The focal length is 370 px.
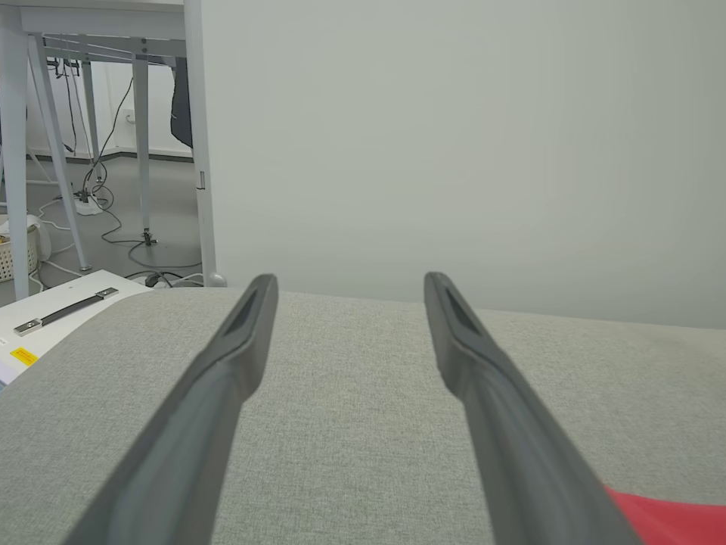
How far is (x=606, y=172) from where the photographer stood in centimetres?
58.8

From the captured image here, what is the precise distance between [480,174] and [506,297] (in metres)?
0.23

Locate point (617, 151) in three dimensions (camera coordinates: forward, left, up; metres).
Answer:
(0.574, -0.385, 0.183)

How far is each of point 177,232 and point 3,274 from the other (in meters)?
0.58

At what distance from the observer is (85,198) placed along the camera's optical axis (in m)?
1.52

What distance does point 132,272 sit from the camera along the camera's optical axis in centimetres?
109.8

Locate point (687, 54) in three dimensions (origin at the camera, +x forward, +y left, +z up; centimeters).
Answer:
(51.5, -45.4, 30.4)

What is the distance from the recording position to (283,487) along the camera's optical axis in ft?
0.76

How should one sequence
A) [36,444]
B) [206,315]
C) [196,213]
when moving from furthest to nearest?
1. [196,213]
2. [206,315]
3. [36,444]

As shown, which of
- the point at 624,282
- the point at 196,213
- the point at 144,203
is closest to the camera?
the point at 624,282

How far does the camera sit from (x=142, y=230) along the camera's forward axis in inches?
54.51

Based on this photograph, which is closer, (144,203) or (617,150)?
(617,150)

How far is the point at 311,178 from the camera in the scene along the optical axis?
0.62m

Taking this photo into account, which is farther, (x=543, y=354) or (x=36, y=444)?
(x=543, y=354)

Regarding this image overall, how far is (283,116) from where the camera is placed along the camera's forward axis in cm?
57.7

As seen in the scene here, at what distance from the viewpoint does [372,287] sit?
0.69m

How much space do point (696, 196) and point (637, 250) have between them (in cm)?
11.4

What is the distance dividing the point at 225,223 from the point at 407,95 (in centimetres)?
38.0

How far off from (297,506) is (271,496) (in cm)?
1.7

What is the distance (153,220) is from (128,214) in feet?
0.43

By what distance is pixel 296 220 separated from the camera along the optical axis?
2.130ft

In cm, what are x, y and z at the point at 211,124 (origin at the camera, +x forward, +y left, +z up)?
(58.7, 25.2, 24.6)
